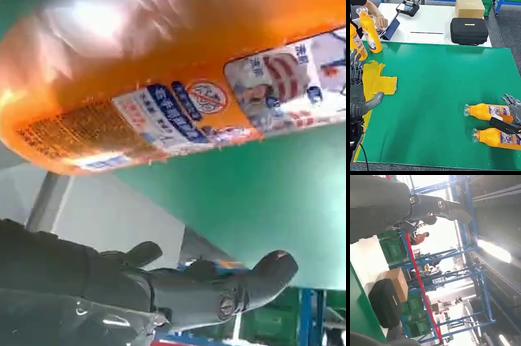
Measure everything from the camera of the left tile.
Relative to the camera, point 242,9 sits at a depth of 4 inches.
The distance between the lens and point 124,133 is 6 inches.
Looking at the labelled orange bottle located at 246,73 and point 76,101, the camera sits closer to the labelled orange bottle located at 246,73.
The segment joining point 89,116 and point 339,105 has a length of 4 inches.
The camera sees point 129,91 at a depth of 5 inches.
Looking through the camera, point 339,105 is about 5 inches away.
